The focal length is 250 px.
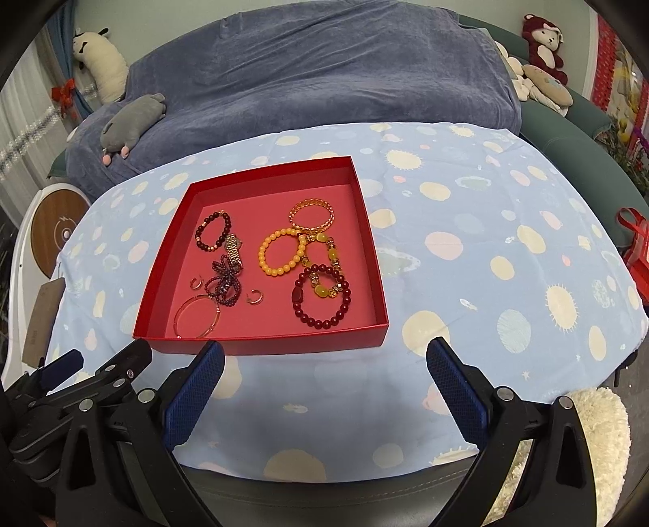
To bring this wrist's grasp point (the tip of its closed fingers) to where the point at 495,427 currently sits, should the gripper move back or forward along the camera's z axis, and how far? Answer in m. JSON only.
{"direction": "back", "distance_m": 0.080}

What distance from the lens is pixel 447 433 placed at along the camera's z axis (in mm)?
162

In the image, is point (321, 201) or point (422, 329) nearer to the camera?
point (422, 329)

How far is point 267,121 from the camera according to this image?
31.04 inches

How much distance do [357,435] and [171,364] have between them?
0.20m

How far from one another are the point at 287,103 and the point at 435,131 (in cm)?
59.5

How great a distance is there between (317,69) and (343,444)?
1.29 metres

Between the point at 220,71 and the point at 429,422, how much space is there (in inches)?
59.59

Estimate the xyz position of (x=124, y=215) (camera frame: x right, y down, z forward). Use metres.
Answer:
(-0.432, -0.125, 0.401)

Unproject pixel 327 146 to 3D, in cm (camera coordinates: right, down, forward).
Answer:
(0.2, -23.4, 42.6)

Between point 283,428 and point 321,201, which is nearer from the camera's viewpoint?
point 283,428

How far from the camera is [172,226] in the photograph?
0.28 meters

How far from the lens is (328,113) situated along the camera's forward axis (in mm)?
788

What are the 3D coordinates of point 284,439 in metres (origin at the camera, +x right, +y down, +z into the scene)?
(-0.034, 0.139, 0.176)

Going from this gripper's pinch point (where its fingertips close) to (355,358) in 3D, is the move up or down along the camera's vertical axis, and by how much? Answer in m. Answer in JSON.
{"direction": "down", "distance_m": 0.038}

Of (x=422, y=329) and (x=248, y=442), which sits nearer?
(x=248, y=442)

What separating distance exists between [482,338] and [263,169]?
33.8 cm

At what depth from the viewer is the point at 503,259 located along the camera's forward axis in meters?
0.25

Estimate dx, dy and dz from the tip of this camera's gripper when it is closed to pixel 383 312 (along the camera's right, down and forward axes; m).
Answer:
(0.044, -0.006, 0.059)

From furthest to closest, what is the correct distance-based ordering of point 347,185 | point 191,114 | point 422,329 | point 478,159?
point 191,114, point 478,159, point 347,185, point 422,329

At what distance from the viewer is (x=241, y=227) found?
318 millimetres

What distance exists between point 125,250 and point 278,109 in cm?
73.3

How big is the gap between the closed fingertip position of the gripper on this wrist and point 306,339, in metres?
0.07

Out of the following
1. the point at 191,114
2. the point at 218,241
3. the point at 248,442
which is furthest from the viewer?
the point at 191,114

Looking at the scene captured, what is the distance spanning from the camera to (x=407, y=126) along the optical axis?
46.0cm

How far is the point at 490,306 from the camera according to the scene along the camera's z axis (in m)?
0.22

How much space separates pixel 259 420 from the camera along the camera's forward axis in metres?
0.19
